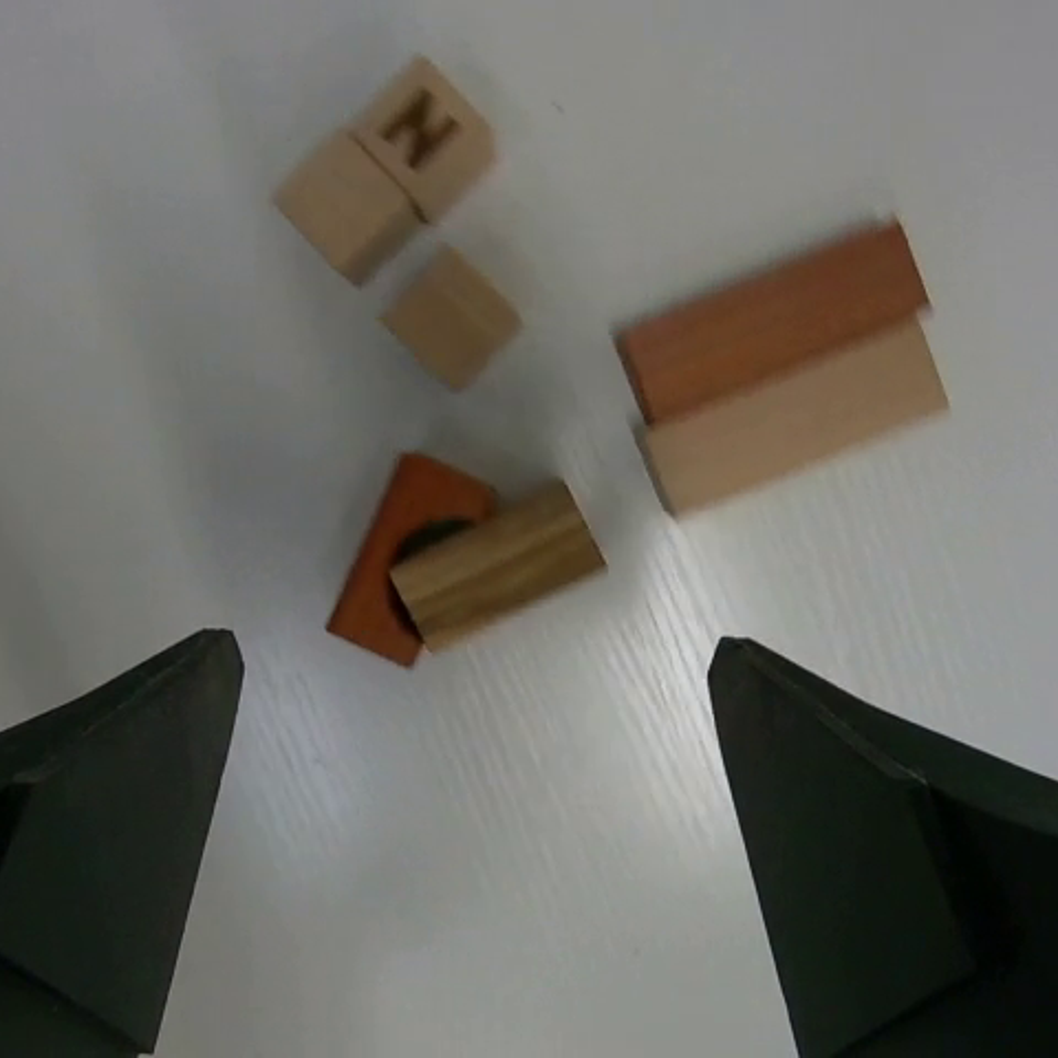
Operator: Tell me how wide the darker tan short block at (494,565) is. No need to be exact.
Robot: Edge to edge, the darker tan short block at (494,565) spans 3cm.
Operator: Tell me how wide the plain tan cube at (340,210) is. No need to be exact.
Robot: Edge to edge, the plain tan cube at (340,210) spans 4cm.
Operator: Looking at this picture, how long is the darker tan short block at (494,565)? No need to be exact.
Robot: From one end to the other, the darker tan short block at (494,565) is roughly 6cm.
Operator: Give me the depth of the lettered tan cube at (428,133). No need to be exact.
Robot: The depth of the lettered tan cube at (428,133) is 24cm.
